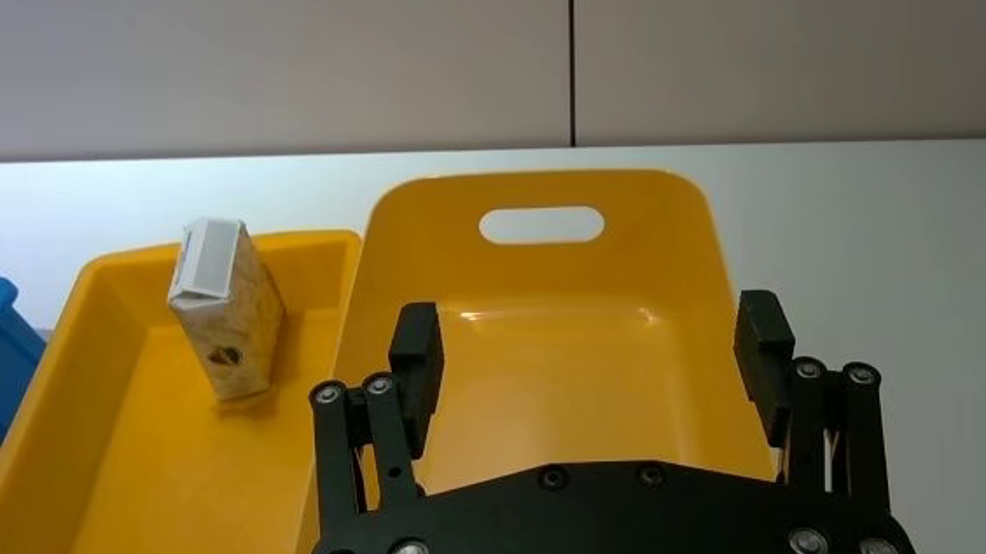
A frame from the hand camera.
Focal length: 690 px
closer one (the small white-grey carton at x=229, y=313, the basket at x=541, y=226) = The small white-grey carton.
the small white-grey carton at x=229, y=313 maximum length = 5 inches.
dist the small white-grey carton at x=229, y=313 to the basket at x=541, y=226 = 10 inches.
